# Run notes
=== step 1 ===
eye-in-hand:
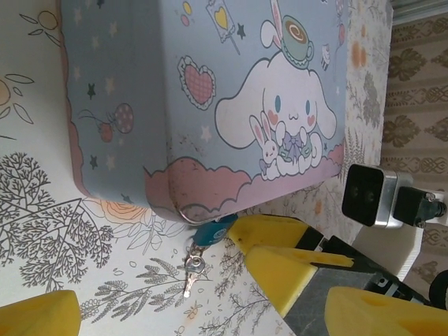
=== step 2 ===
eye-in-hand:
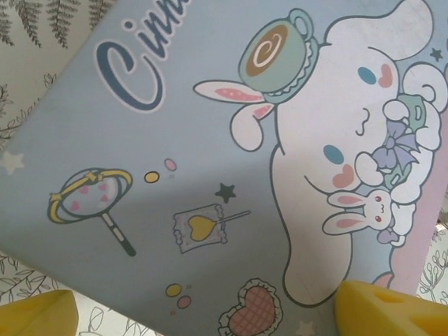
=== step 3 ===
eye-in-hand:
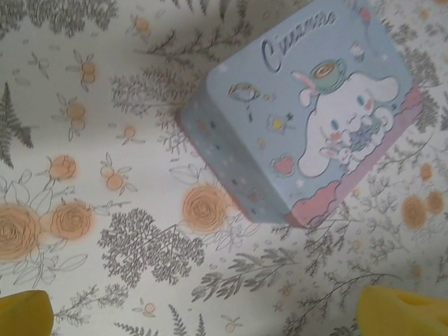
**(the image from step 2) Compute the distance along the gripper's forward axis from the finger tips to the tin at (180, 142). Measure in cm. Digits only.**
1.4

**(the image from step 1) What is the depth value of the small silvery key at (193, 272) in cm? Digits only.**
22.3

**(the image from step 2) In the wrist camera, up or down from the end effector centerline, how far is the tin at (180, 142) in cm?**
up: 4.6

